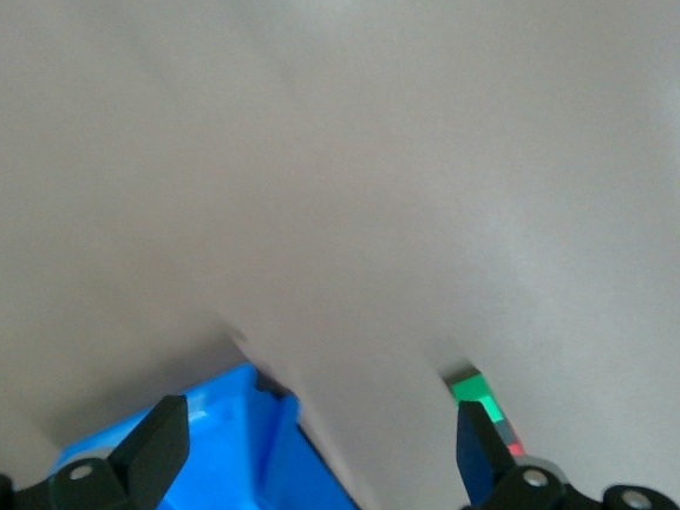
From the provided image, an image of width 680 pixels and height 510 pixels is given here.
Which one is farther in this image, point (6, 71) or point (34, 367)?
point (34, 367)

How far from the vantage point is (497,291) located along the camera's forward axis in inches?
16.17

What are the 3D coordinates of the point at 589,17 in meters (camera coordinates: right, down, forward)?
(0.184, -0.176, 0.331)

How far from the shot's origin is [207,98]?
1.251ft

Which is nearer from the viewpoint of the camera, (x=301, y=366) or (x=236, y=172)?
(x=236, y=172)

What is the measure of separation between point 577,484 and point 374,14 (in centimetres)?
49.2

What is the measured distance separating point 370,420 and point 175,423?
0.363 m

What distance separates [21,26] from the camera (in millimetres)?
378

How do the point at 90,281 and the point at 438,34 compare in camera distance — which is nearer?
the point at 438,34

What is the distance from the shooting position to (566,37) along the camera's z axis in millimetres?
336

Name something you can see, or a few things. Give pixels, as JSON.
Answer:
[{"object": "red cube", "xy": [516, 449]}, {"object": "green cube", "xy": [475, 392]}]

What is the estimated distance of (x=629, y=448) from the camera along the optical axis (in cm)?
44.8

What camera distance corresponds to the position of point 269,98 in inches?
14.78

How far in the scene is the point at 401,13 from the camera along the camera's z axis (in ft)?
1.125

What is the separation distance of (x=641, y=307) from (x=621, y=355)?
0.051 meters

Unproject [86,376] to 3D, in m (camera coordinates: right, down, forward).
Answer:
(-0.272, 0.130, 0.494)

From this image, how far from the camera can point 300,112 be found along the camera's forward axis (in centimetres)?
37.7

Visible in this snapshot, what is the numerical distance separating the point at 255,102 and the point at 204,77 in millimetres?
45
